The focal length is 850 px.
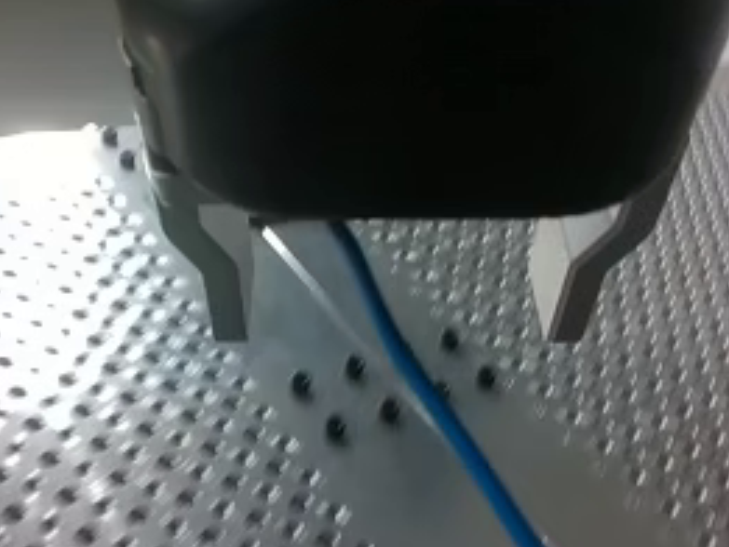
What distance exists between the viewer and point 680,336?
0.49 metres

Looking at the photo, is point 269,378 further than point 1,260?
No

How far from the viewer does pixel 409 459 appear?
369 mm

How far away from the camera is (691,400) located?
44.2 centimetres

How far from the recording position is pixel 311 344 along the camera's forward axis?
416 millimetres

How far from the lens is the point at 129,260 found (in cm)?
44.0

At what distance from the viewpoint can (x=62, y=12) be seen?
2346 mm

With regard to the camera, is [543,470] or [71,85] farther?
[71,85]

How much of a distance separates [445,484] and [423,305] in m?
0.12

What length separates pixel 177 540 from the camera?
31.2cm

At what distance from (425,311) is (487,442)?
0.308 ft

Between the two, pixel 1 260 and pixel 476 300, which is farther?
pixel 476 300

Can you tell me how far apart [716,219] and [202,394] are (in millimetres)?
412

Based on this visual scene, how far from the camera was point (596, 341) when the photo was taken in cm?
46.6

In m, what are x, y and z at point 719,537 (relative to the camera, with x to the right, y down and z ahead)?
(0.152, 0.114, 0.370)

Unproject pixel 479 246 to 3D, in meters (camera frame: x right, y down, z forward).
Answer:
(0.070, -0.016, 0.522)

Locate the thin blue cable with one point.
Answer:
(428, 400)

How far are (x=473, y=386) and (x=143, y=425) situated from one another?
0.16 meters
